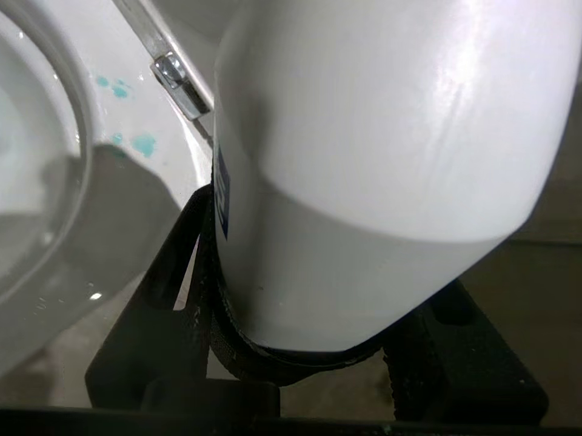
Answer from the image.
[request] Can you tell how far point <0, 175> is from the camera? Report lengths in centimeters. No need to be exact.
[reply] roughly 40 cm
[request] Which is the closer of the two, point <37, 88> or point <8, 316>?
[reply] point <8, 316>
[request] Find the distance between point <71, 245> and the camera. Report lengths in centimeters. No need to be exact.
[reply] roughly 31 cm
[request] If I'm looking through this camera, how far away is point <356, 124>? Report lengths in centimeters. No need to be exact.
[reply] roughly 5 cm
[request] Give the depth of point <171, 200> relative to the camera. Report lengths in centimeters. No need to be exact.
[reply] roughly 36 cm
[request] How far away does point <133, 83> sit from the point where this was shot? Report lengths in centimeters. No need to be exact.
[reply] roughly 34 cm
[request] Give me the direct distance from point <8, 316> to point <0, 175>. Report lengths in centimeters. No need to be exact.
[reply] roughly 20 cm
